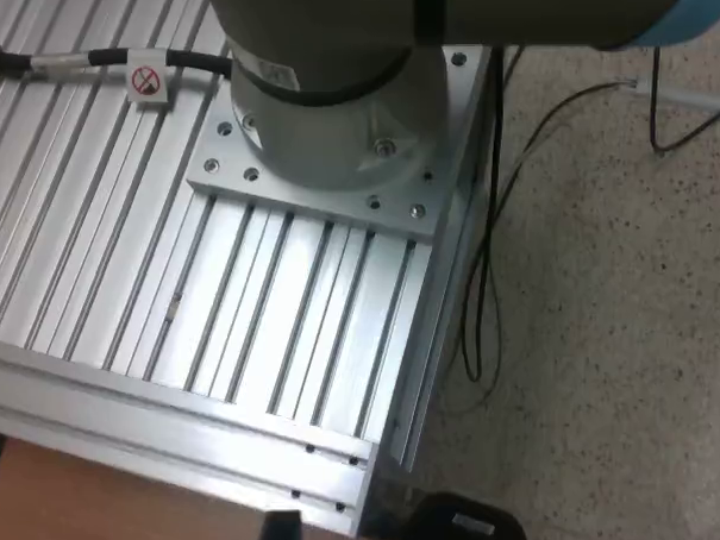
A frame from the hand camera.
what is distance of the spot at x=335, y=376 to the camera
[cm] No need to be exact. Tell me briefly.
From the lens, the spot at x=335, y=376 is about 50 centimetres away.
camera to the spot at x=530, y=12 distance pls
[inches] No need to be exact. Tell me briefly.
The camera is separated from the spot at x=530, y=12 by 13 inches.
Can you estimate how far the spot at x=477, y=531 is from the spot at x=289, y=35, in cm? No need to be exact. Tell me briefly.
The spot at x=477, y=531 lies at a distance from the spot at x=289, y=35 of about 62 centimetres.
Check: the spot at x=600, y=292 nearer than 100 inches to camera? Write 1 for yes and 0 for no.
1
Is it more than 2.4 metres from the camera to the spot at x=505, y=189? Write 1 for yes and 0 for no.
0
